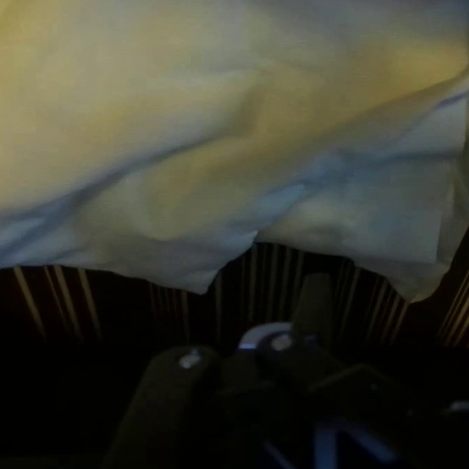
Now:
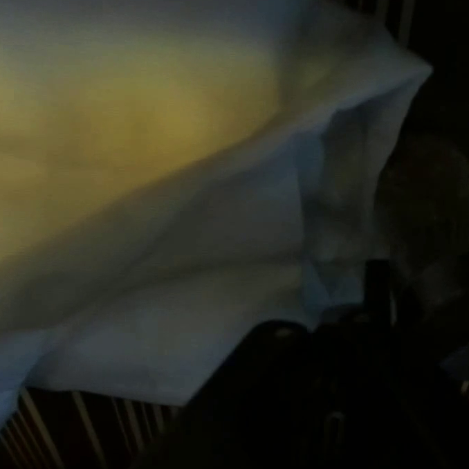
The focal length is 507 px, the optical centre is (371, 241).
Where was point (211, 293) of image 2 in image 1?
[397, 176]
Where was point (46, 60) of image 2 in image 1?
[343, 17]
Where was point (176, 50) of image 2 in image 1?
[413, 16]
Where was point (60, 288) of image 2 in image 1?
[327, 160]
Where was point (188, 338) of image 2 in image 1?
[373, 206]
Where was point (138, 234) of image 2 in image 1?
[385, 129]
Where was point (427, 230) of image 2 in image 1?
out of view
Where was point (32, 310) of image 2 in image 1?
[305, 173]
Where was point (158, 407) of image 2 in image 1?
[273, 282]
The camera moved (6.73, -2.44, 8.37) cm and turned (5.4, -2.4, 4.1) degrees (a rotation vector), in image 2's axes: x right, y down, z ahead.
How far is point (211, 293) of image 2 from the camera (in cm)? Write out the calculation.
Same point in image 1: (397, 176)
Lens distortion: small
Without the rotation = (397, 176) rotated by (-5.4, 2.4, -4.1) degrees = (415, 222)
Disparity in x = 415 - 211 = 204 px
Pixels from centre = 415 - 371 = 44 px
Depth = (focal length · move right - pixels from centre · move ahead) / disparity = (507 · 6.73 - 44 · 8.37) / 204 = (3412.11 - 368.28) / 204 = 3043.83 / 204 = 14.9 cm
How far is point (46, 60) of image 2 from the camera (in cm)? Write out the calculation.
Same point in image 1: (343, 17)
Lens distortion: small
Without the rotation = (343, 17) rotated by (-5.4, 2.4, -4.1) degrees = (351, 74)
Disparity in x = 351 - 46 = 305 px
Pixels from centre = 351 - 371 = -20 px
Depth = (focal length · move right - pixels from centre · move ahead) / disparity = (507 · 6.73 - (-20) · 8.37) / 305 = (3412.11 - (-167.4)) / 305 = 3579.51 / 305 = 11.7 cm
